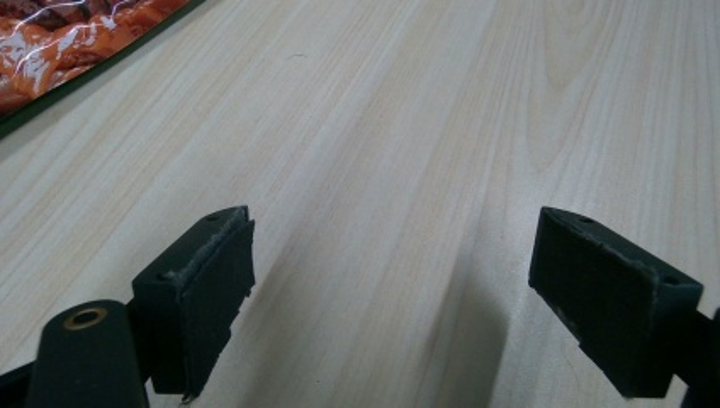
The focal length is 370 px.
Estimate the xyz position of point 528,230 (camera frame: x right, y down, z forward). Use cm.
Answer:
(5.7, 0.9, 12.4)

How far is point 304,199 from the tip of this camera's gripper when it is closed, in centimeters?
3.1

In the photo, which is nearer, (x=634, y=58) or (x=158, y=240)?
(x=158, y=240)

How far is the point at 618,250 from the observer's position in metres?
0.07

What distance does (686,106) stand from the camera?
15.3 centimetres

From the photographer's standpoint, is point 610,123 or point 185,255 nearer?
point 185,255

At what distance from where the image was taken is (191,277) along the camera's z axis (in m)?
0.06

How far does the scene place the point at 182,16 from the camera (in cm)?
15.7

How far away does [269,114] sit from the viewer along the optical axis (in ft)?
0.45

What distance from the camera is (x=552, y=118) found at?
146 mm

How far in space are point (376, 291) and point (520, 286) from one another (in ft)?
0.15

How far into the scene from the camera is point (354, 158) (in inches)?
5.20

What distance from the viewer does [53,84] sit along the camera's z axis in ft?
0.42

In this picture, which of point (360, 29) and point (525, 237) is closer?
point (525, 237)

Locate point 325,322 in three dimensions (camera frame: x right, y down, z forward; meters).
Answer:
(-0.010, 0.034, 0.108)

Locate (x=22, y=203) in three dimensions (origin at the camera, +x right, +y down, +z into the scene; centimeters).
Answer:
(-10.8, 0.0, 11.7)

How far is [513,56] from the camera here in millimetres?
159

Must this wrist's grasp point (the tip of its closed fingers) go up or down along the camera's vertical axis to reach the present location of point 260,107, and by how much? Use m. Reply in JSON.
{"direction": "up", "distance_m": 0.044}

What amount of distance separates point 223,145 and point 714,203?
178 millimetres

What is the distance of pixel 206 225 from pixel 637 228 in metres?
0.14

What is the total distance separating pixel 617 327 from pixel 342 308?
0.224 ft

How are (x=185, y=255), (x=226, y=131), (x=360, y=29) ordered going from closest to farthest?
(x=185, y=255) < (x=226, y=131) < (x=360, y=29)

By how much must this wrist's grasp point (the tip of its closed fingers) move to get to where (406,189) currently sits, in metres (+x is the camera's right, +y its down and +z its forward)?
(0.007, -0.013, 0.015)

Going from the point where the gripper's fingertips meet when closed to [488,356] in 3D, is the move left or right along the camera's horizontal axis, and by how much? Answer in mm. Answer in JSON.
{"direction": "right", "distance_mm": 28}

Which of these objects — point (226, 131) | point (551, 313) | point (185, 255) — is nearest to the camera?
point (185, 255)

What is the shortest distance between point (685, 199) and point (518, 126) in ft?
0.21

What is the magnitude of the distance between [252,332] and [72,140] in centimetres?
9.4
